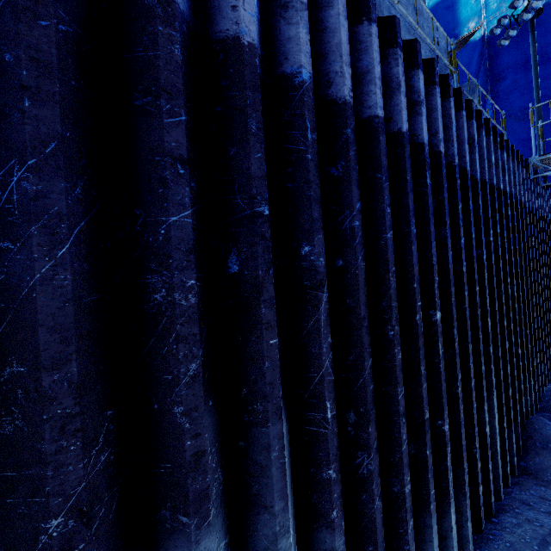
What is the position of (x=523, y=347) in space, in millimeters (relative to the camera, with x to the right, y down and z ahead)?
(5452, 1578, 6047)

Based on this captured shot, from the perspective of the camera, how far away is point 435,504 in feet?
9.66

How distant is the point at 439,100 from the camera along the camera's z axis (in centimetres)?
358

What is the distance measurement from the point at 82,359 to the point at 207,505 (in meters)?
0.96

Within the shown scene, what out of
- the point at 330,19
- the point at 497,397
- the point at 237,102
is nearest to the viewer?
the point at 237,102

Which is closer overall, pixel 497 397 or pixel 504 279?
pixel 497 397

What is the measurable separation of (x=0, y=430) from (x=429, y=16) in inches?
323

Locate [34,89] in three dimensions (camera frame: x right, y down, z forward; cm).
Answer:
(-90, -69, 102)

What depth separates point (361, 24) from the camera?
2.60 meters

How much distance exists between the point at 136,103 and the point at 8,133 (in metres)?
0.54

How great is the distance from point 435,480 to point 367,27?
4865 mm

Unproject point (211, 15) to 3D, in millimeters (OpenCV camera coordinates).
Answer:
(-384, -1561, 1651)

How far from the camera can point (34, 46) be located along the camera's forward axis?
103 centimetres

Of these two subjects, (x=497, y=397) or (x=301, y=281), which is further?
(x=497, y=397)

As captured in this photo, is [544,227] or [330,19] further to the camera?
[544,227]

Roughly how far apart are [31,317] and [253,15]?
2.04m

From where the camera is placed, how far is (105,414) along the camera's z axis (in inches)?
46.8

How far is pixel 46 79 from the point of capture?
1049 millimetres

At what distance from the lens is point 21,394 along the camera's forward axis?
100cm

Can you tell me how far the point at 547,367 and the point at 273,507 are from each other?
1014 centimetres

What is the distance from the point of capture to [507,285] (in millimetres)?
5422

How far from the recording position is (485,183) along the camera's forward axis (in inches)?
189

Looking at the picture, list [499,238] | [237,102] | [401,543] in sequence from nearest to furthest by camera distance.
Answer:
1. [237,102]
2. [401,543]
3. [499,238]
